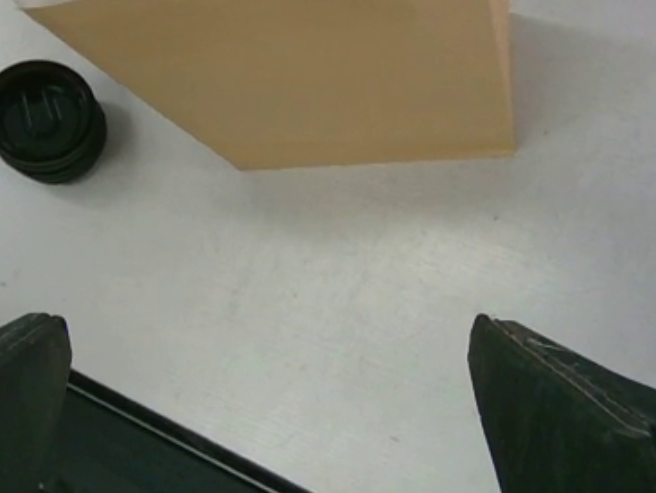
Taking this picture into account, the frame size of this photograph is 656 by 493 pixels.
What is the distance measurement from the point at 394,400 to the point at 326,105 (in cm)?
21.0

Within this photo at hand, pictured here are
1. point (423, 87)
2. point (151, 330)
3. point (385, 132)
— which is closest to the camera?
point (423, 87)

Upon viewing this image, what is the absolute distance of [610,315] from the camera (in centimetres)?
46.7

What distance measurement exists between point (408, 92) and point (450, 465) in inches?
9.65

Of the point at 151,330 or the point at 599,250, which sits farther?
the point at 151,330

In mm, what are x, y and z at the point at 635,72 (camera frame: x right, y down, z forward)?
(207, -118, 487)

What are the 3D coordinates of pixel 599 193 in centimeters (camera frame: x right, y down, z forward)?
(17.9, -3.6, 48.1)

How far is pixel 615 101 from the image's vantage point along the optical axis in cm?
48.8

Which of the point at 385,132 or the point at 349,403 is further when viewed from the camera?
the point at 349,403

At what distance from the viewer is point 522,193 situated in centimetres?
49.5

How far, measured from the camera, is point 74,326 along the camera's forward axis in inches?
22.73

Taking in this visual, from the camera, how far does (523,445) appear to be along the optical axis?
11.9 cm

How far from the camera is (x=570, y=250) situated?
48.0cm

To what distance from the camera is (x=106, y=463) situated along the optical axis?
21.55 inches

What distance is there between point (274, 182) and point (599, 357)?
10.13 inches

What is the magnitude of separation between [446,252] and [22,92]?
35.8 cm

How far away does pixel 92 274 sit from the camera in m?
0.581

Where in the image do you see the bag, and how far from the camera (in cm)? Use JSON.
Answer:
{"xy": [310, 36], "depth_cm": 32.5}
